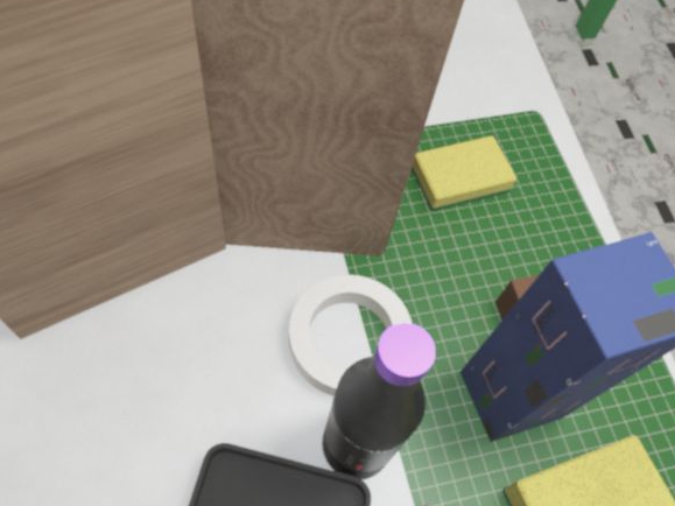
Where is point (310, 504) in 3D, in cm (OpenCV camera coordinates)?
(-2.2, 20.4, 50.0)

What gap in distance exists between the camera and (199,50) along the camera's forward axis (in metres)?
0.400

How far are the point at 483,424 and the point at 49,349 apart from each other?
0.391 metres

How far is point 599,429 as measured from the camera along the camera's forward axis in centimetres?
55.6

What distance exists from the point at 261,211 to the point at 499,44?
411mm

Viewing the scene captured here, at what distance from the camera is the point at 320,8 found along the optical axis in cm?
37.0

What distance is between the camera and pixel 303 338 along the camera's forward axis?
54.7 centimetres

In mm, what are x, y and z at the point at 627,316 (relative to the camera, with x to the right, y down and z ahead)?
(169, 37, 369)

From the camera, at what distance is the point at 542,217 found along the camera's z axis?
0.663 metres

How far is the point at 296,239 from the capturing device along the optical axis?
60.0 cm

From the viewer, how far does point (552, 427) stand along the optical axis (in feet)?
1.815

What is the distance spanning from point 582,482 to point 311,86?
1.204 ft

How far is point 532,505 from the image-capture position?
0.481 m

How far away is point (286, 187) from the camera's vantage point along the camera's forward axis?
526 millimetres

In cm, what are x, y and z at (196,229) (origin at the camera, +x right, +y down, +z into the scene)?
(-12.5, -2.1, 55.2)
